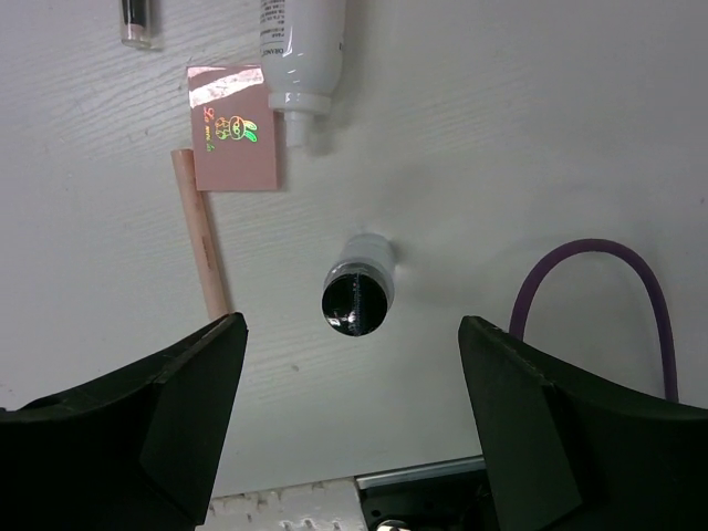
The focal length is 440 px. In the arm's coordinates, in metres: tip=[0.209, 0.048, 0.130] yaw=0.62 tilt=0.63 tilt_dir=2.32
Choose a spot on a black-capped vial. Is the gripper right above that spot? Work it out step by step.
Black-capped vial: pixel (357, 298)
Going straight down, the gripper lands at: (360, 290)
Offset right in the image ≈ -0.001 m
Offset up in the image ≈ -0.003 m
Image right, in the arm's axes = (cos(yaw), sin(yaw)) = (cos(0.62), sin(0.62)) = (0.814, 0.581)
Image up, in the arm's axes = (-sin(yaw), cos(yaw)) = (-0.581, 0.814)
Move = offset right × image right + offset up × image up = -0.001 × (0.814, 0.581) + (-0.003) × (-0.581, 0.814) = (0.001, -0.003) m
Target = tip + move = (0.209, 0.048) + (0.001, -0.003) = (0.210, 0.045) m
Length of the move = √(0.001² + (-0.003)²) = 0.003 m
Lined up (within 0.02 m)? 0.003 < 0.02, so yes
